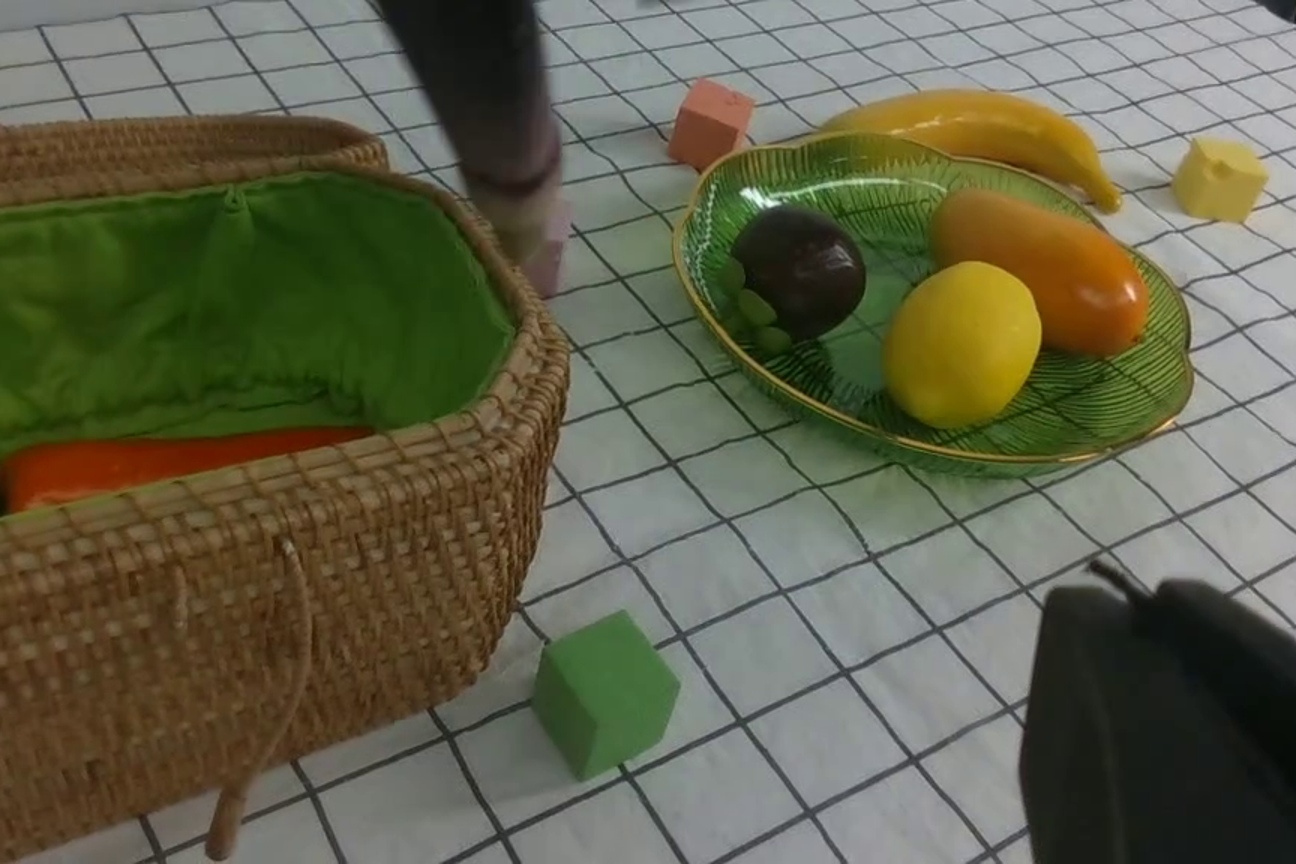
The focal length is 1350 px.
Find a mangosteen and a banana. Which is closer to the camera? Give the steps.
Mangosteen: pixel (795, 269), depth ≈ 61.4 cm
Banana: pixel (995, 126), depth ≈ 77.1 cm
Compare the depths: 61.4 < 77.1
Closer to the camera: mangosteen
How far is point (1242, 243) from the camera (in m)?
0.826
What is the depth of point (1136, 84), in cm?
98.0
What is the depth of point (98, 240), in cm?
47.2
